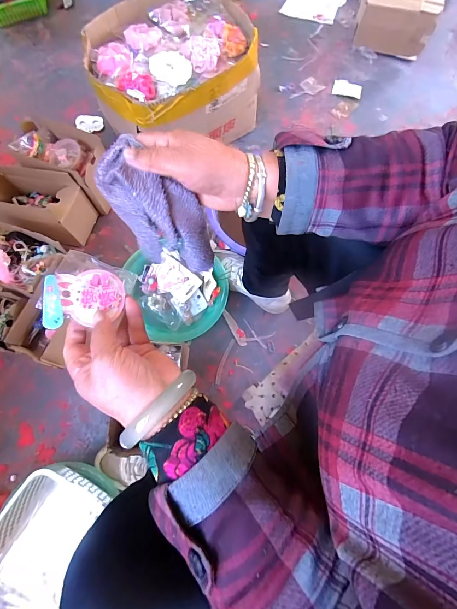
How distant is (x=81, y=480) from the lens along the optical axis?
0.615m

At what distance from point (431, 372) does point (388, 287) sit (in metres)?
0.085

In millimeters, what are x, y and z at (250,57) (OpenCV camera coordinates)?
(47, -567, 672)

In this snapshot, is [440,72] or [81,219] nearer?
[81,219]

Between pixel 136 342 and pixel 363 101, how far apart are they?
1.115 m

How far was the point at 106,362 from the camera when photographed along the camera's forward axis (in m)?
0.246

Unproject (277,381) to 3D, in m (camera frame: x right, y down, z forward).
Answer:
(0.070, 0.110, 0.491)

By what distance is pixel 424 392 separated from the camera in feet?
0.654

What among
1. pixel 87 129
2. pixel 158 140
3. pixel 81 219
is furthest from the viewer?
pixel 87 129

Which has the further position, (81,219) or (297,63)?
(297,63)

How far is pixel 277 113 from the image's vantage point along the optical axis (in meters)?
0.968

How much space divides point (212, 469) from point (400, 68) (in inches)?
53.91

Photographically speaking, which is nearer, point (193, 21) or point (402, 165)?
point (402, 165)

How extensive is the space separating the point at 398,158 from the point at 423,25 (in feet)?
3.699

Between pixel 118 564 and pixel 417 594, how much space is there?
0.743ft

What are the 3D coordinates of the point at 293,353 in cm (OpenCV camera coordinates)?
(10.1, 7.5, 52.8)

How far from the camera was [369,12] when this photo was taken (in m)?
0.943

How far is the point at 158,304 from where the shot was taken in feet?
2.409

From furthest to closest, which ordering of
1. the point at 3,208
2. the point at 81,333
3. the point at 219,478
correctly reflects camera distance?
1. the point at 3,208
2. the point at 81,333
3. the point at 219,478

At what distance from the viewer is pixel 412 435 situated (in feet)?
0.604

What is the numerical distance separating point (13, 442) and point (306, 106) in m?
1.208

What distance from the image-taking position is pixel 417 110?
99.8cm

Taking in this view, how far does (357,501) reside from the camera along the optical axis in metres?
0.212
